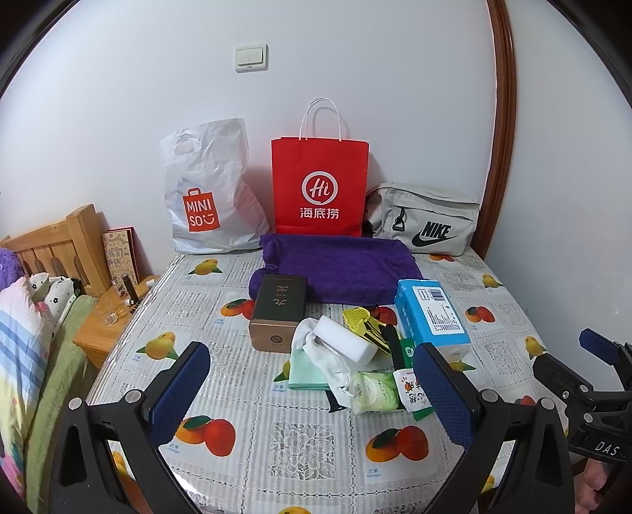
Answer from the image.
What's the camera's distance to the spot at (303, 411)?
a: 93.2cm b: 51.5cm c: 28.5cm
c: 28.5cm
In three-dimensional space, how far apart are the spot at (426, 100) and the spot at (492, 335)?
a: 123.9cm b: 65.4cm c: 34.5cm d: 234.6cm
b: 65.4cm
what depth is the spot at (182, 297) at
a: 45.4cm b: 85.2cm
a: 45.4cm
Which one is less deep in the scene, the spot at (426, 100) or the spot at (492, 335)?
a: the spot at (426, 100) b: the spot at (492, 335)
b: the spot at (492, 335)
